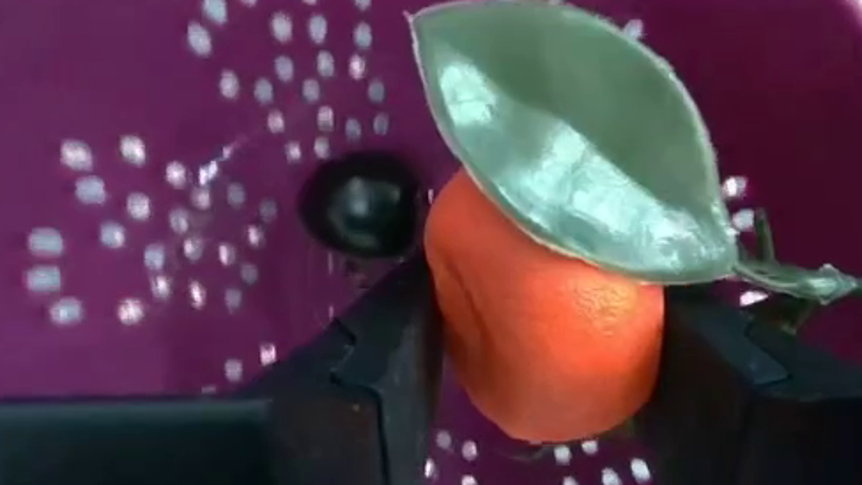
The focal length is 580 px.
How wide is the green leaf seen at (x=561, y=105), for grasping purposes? 3.1 centimetres
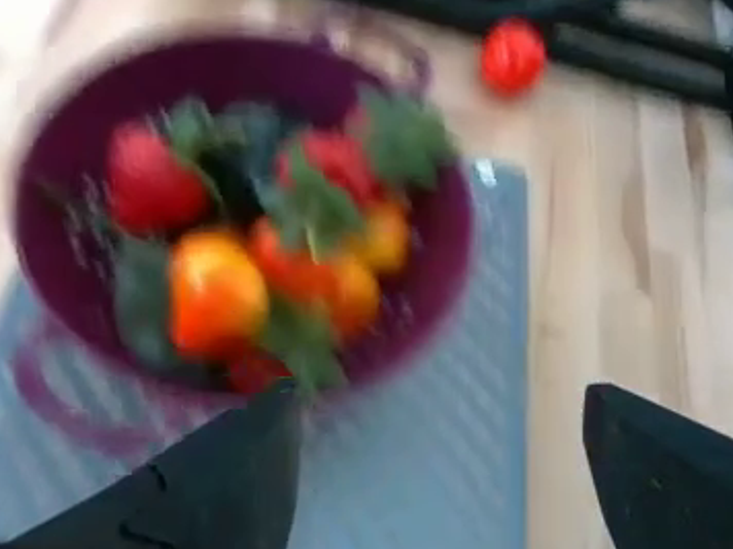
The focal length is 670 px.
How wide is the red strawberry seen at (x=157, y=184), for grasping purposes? 3.1 centimetres
